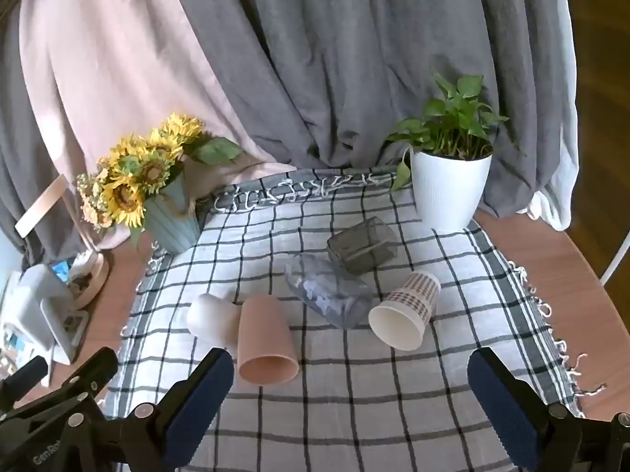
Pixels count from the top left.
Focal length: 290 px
In standard pixel coordinates, does the patterned paper cup seen at (x=398, y=320) have a larger x-coordinate than the pink cup seen at (x=277, y=366)? yes
If the white plant pot seen at (x=447, y=187) were pushed to the right in the image, would it end up nearer the photo's centre? no
